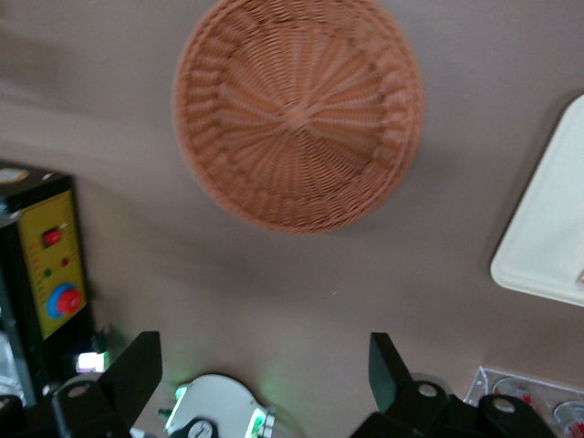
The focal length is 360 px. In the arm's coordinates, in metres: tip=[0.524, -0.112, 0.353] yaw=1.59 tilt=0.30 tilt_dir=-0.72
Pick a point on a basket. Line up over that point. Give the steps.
Basket: pixel (298, 107)
Spot straight below the gripper: (335, 169)
Gap right in the picture ≈ -0.048 m
Gap up in the picture ≈ 0.079 m
Picture right, in the arm's axes = (cos(yaw), sin(yaw)) = (cos(1.59), sin(1.59)) = (-0.019, 1.000)
Picture up, in the arm's axes = (-sin(yaw), cos(yaw)) = (-1.000, -0.019)
Move = gap right × picture right + gap up × picture up = -0.048 × (-0.019, 1.000) + 0.079 × (-1.000, -0.019) = (-0.078, -0.050) m
New position = tip + move = (0.524, -0.112) + (-0.078, -0.050) = (0.446, -0.162) m
Distance to move = √((-0.078)² + (-0.050)²) = 0.093 m
Lined up before the move (within 0.02 m)? 0.093 ≥ 0.02, so no
